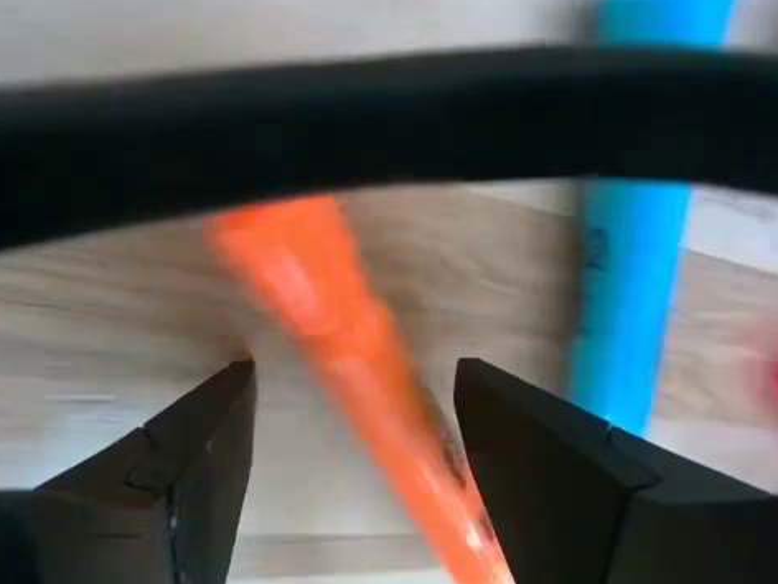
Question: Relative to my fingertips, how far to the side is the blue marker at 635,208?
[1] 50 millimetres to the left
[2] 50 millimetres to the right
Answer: [2]

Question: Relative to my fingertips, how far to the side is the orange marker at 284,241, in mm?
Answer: 15 millimetres to the left

